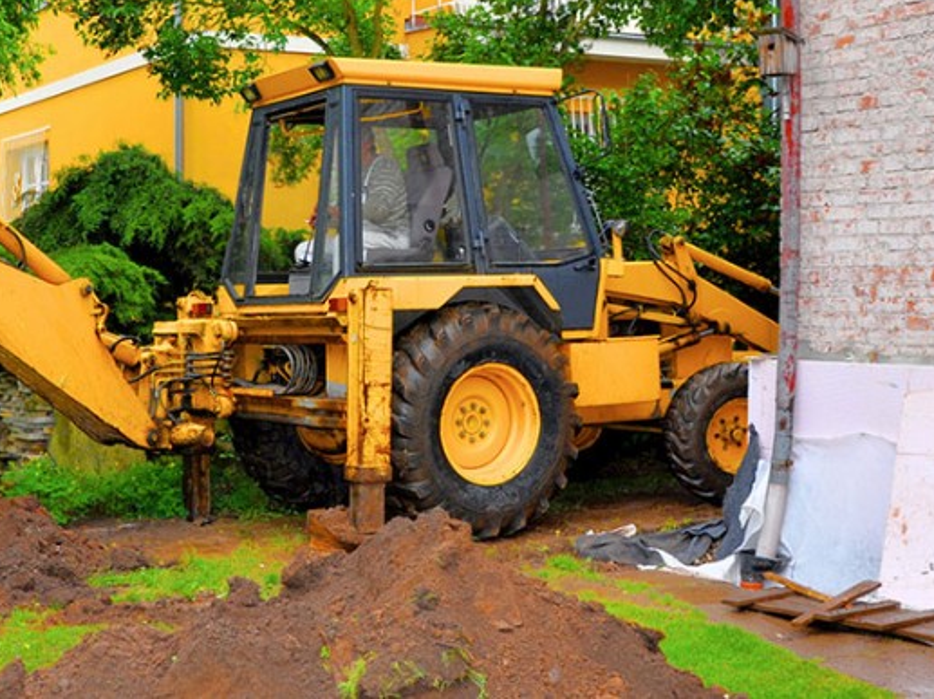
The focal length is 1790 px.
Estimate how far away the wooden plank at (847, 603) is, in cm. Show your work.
Opposite edges: (793, 625), (892, 601)
True size ≈ 39.2 cm
Size in pixels = √((892 - 793)² + (625 - 601)²) = 102 px
Distance = focal length · true size / size in pixels = 1790 · 39.2 / 102 = 687.9 cm
